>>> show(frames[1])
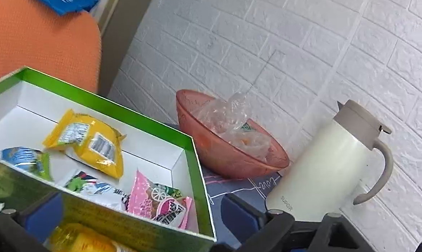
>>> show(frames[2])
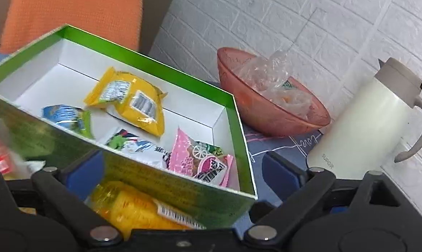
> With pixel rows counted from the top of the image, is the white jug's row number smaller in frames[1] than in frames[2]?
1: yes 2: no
2: no
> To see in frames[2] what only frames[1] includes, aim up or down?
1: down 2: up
2: up
